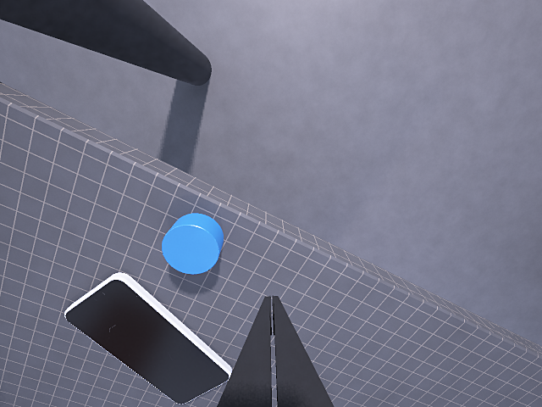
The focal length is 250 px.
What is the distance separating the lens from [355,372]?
25.3 centimetres

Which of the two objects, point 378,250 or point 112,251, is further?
point 378,250

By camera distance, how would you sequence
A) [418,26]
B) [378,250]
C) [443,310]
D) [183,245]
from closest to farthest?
[183,245] < [443,310] < [418,26] < [378,250]

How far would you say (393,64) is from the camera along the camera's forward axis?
72.8cm

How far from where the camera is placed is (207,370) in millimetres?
237

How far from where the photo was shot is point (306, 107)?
2.514 feet

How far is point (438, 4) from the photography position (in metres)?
0.680

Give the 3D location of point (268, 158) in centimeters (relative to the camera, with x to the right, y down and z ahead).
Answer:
(-0.7, -14.9, 81.9)

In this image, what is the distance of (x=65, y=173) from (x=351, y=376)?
12.32 inches

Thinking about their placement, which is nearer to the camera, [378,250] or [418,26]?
[418,26]

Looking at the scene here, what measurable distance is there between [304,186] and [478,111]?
1.924 ft

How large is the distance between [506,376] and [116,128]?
0.985m

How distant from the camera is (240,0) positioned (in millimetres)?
670

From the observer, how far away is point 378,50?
28.18 inches

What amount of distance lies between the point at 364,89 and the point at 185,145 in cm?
58.1

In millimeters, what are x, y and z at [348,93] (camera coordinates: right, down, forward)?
(234, -332, 755)

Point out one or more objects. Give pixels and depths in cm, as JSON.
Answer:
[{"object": "cylinder", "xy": [193, 243], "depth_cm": 17.5}, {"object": "phone", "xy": [147, 338], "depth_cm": 22.2}]

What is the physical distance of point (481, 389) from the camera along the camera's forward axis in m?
0.265
